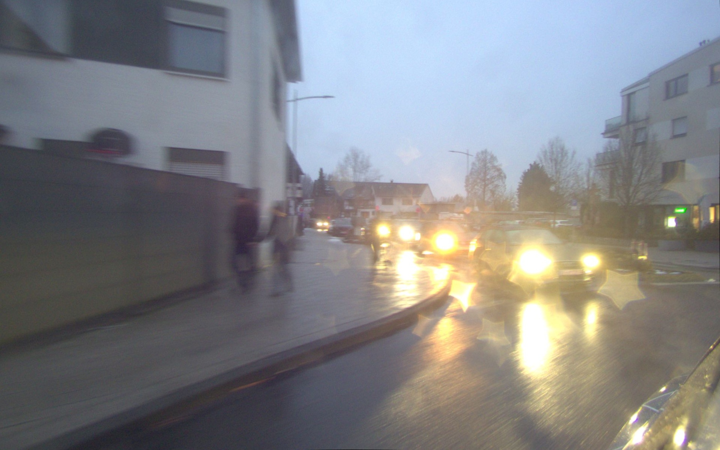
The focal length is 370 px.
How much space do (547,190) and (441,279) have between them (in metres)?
28.8

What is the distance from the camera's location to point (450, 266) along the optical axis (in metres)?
12.7

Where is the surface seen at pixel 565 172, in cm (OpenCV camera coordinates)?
(1838, -406, 3258)

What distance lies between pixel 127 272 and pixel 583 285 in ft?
28.0

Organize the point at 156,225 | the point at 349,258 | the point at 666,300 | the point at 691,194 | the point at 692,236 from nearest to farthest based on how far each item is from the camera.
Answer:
the point at 156,225 → the point at 666,300 → the point at 349,258 → the point at 692,236 → the point at 691,194

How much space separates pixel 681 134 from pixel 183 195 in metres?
35.0

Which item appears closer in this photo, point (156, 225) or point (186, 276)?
point (156, 225)

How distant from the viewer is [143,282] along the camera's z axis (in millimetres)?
5242

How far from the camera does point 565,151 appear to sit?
105 ft

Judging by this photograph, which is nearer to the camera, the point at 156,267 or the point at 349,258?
the point at 156,267

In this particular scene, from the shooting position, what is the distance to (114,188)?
4759 mm

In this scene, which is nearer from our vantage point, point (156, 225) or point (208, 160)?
point (156, 225)

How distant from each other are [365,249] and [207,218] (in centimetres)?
380

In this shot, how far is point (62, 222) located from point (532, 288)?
8.41 meters

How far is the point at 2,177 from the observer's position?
11.6ft

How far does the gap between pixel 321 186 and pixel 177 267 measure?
72.9 meters

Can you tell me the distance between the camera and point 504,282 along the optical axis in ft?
30.6

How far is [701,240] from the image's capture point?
63.7ft

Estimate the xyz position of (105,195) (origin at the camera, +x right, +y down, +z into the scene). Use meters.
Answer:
(-3.10, -0.30, 4.64)

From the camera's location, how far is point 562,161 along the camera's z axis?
31.5 meters

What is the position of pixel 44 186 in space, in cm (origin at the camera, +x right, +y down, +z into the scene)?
(-326, -34, 391)

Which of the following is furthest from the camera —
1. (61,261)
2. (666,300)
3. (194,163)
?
(194,163)

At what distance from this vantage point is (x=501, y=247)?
9694mm
